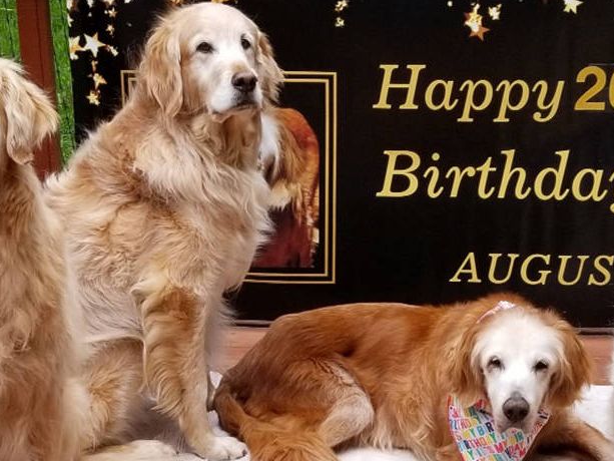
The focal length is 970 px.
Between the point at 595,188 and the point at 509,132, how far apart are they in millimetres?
380

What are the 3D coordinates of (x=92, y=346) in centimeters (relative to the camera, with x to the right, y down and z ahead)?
(-60, 33, 273)

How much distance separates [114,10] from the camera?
339cm

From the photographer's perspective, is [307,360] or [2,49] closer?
[307,360]

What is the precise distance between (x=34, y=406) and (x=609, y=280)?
2.28 m

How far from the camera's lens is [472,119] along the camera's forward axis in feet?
11.5

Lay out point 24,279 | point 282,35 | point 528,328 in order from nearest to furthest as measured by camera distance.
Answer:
point 24,279, point 528,328, point 282,35

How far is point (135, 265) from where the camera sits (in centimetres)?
270

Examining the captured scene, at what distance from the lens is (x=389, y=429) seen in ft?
9.49

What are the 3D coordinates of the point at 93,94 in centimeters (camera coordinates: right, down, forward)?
(-77, -49, 349)

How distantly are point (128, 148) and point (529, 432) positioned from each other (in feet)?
4.44

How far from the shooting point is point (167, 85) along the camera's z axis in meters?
2.68

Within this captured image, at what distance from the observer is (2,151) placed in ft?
6.81

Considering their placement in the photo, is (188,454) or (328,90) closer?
(188,454)

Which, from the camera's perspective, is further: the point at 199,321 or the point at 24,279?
the point at 199,321

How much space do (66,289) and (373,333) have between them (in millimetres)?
1067

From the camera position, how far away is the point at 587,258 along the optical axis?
143 inches

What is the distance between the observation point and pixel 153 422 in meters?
3.01

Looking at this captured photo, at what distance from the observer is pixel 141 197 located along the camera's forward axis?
2.72 m

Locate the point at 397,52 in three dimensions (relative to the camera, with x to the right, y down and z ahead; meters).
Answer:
(0.32, -0.63, 3.45)

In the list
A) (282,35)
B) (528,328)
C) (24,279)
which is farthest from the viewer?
(282,35)

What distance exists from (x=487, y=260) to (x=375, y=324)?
32.3 inches

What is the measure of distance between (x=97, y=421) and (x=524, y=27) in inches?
77.0
